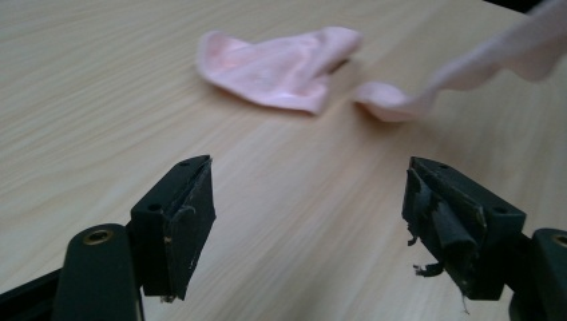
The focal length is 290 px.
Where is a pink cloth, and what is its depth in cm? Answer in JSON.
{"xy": [272, 71], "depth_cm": 20.2}
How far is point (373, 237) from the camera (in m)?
0.15
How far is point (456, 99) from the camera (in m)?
0.24
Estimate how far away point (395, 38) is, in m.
0.30
